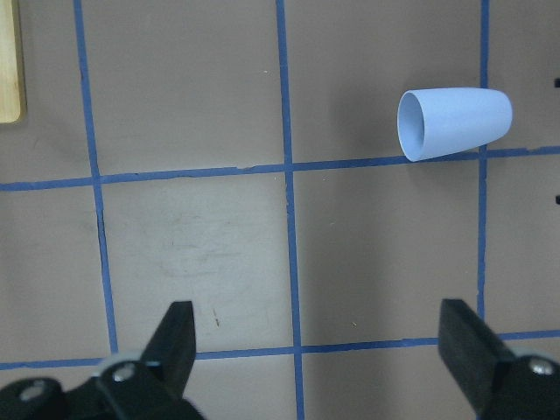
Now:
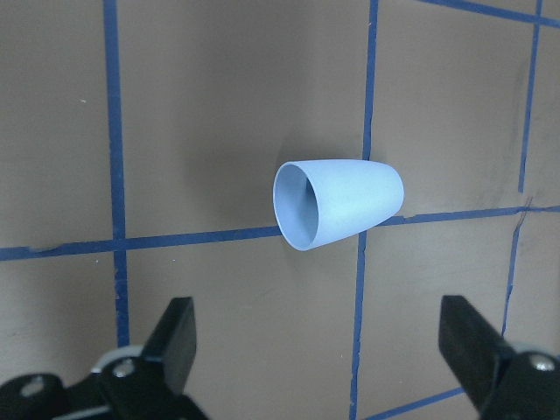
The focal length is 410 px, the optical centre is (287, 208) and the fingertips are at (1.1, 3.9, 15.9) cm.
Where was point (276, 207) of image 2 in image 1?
[400, 133]
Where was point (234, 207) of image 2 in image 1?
[368, 138]
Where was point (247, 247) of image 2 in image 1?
[381, 171]
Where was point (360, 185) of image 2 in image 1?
[466, 107]
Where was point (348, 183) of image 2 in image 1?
[454, 105]
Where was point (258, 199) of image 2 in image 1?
[387, 129]
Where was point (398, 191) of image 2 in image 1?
[506, 113]
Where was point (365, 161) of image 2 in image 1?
[476, 88]
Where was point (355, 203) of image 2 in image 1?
[461, 121]
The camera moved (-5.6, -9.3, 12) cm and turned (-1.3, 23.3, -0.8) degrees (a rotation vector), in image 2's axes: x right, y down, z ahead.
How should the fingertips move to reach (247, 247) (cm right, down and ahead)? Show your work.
Match in image 1: (381, 171)
Lens distortion: small
Without the rotation = (381, 171) rotated by (1.3, -23.3, 0.8) degrees = (212, 162)
Disparity in y = 162 - 247 = -85 px
Pixels from centre = 162 - 208 = -46 px
Depth = (focal length × move down - pixels from centre × move ahead) / disparity = (410 × (-9.3) - (-46) × 12) / (-85) = (-3813 - (-552)) / (-85) = -3261 / (-85) = 38.4 cm
Right of the camera = (x - centre x) × depth / focal length = (247 - 287) × 38.4 / 410 = -3.7 cm
Down from the camera = (y - centre y) × depth / focal length = (247 - 208) × 38.4 / 410 = 3.7 cm
From the fingertips = (right, down, depth) - fingertips = (-3.7, 3.7, 38.4) - (1.1, 3.9, 15.9) = (-4.8, -0.2, 22.5) cm
Would the fingertips close on that exact spot? no
